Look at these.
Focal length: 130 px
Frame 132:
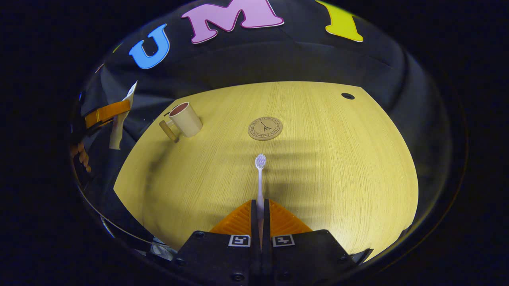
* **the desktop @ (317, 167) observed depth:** 0.236 meters.
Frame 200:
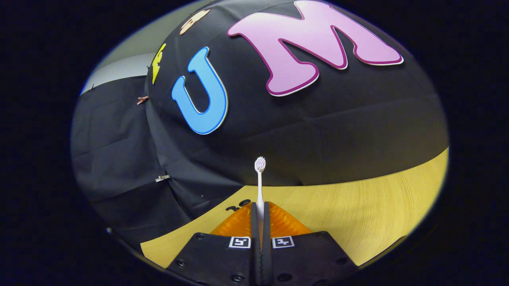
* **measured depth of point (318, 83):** 0.215 meters.
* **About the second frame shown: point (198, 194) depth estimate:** 0.701 meters.
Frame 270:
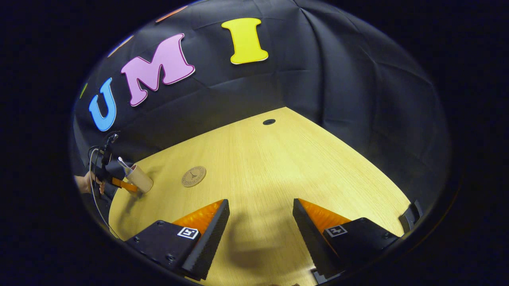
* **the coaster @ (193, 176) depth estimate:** 0.334 meters.
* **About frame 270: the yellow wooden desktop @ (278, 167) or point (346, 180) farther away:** The yellow wooden desktop @ (278, 167).
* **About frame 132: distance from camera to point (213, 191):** 0.250 meters.
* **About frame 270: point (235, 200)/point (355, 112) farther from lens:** Point (355, 112).
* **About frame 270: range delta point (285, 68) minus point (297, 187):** 0.255 meters.
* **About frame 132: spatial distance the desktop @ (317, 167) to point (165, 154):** 0.467 meters.
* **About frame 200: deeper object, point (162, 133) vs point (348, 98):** Point (162, 133).
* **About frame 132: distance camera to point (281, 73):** 0.469 meters.
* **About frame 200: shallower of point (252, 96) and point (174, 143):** Point (252, 96).
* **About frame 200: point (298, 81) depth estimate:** 0.231 meters.
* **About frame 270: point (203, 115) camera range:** 0.557 meters.
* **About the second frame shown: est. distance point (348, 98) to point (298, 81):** 0.116 meters.
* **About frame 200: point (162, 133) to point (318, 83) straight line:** 0.857 meters.
